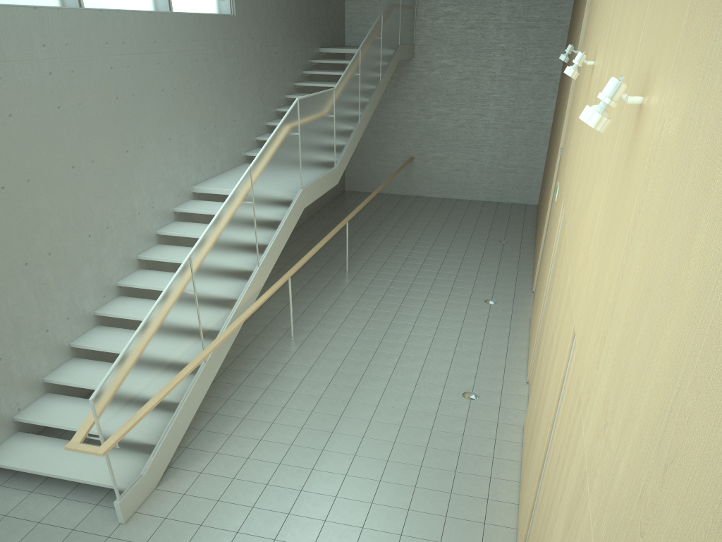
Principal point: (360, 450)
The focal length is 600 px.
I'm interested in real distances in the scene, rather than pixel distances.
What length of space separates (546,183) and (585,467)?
1005 centimetres

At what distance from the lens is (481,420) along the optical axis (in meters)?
6.32

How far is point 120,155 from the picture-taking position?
21.4 ft

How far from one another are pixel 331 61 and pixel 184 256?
268 inches

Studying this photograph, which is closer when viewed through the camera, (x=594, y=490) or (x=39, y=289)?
(x=594, y=490)

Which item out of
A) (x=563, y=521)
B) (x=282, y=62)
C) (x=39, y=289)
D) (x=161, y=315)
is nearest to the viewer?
(x=563, y=521)

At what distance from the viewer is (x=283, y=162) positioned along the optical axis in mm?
6992

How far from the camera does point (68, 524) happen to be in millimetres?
4913

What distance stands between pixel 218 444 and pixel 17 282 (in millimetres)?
2299

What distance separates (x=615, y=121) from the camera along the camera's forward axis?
2.96m

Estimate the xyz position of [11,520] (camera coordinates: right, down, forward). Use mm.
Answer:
(-2882, 577, 4942)

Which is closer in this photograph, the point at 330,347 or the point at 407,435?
the point at 407,435

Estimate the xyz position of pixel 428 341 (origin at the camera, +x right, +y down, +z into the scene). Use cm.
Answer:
(89, -144, 788)

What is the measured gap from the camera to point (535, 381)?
5599mm

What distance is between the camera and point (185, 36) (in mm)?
7356

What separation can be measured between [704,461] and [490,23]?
1449cm

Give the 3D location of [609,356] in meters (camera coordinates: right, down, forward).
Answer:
(0.89, -0.33, 2.14)

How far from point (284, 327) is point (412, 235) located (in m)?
4.93

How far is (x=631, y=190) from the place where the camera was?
223 cm

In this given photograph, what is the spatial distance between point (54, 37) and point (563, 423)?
223 inches

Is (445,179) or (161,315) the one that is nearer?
(161,315)

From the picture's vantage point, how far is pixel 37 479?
5386 millimetres

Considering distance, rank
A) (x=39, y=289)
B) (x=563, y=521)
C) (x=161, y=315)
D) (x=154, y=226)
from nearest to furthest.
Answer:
(x=563, y=521)
(x=161, y=315)
(x=39, y=289)
(x=154, y=226)
